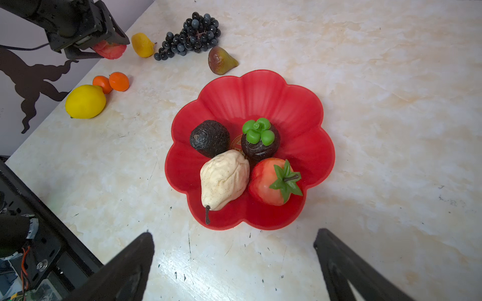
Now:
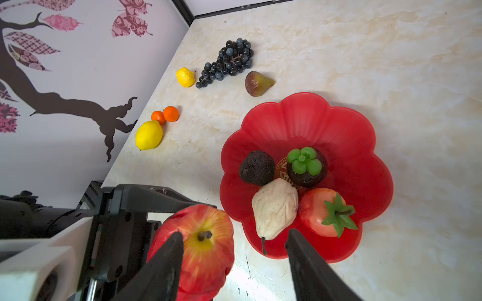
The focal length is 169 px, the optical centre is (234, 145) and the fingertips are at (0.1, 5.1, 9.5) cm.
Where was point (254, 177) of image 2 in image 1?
[206, 143]
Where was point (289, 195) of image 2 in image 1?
[240, 164]
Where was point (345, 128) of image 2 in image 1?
[298, 105]
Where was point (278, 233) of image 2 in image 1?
[226, 203]
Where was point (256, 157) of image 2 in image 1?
[210, 124]
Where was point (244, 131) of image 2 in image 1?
[201, 102]
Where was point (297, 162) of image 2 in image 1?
[251, 131]
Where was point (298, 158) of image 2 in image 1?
[252, 127]
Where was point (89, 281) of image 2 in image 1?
out of view
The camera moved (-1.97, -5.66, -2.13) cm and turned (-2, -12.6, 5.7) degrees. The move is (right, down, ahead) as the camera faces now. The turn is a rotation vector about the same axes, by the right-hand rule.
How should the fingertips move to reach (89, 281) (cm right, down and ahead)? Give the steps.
Match in image 1: out of view, so can't triangulate
Depth by eye ≈ 13.8 cm
Right of the camera ≈ -11.9 cm
Down from the camera ≈ 10.5 cm
Offset = (right, down, depth) − fingertips = (-11.9, 10.5, 13.8) − (0.1, 5.1, 9.5) = (-12.0, 5.4, 4.3) cm
Between the fingers? no
